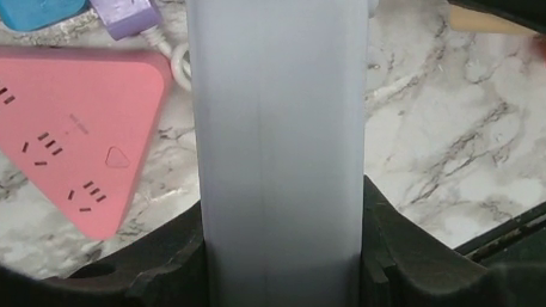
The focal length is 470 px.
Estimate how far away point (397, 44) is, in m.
0.384
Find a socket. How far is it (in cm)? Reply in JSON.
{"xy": [71, 112], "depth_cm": 29.3}
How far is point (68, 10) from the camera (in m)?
0.298
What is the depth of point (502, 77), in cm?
41.8
